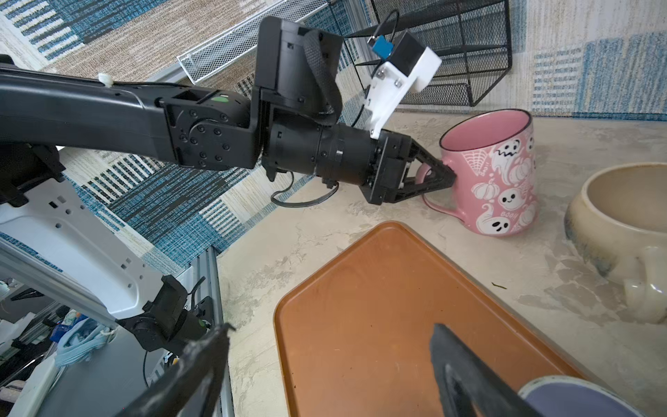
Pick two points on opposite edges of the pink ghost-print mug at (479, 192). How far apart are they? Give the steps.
Real size ≈ 13.7 cm
Edges: (475, 116), (482, 234)
Apparent size = √((482 - 475)² + (234 - 116)²) = 118 px
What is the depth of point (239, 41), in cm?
56.4
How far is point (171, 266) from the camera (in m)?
0.694
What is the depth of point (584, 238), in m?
0.223
